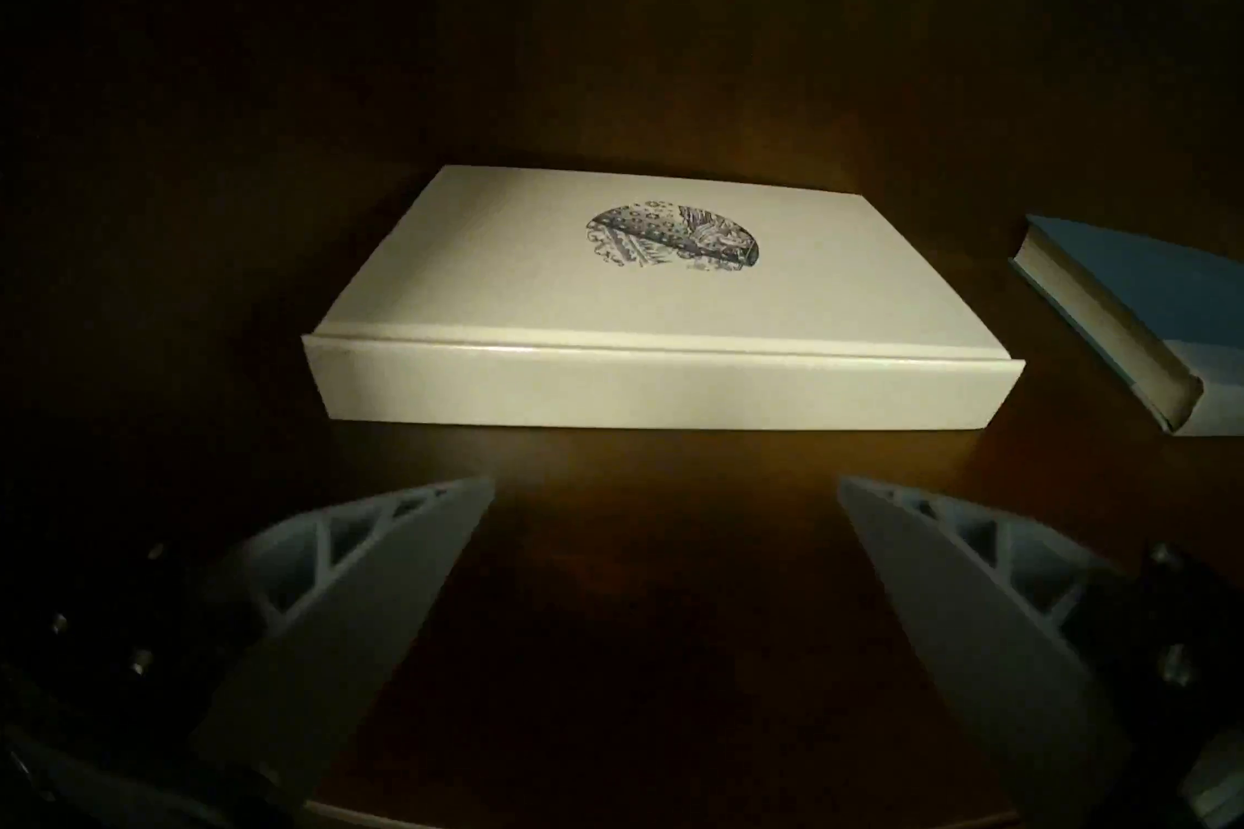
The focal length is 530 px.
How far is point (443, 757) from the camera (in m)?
0.098
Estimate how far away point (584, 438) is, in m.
0.175
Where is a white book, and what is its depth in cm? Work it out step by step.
Location: (530, 298)
Edge pixels: (343, 290), (972, 312)
Span in pixels = √((972 − 343)² + (312 − 290)²) = 629 px
True span ≈ 23.4 cm
Distance from the camera = focal length × true span ÷ span in pixels = 530 × 23.4 ÷ 629 = 19.7 cm
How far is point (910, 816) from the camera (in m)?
0.095
